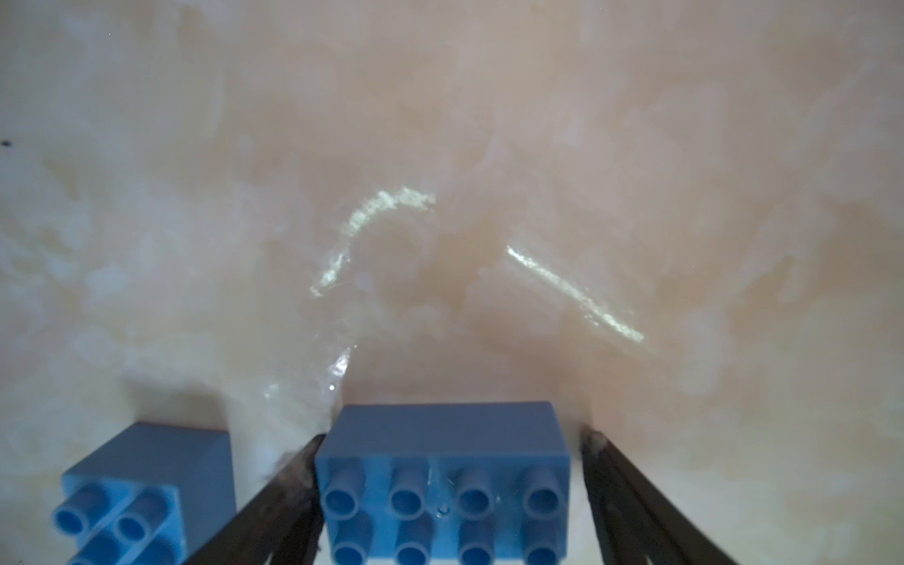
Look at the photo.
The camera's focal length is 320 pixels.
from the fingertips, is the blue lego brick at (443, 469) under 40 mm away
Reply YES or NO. YES
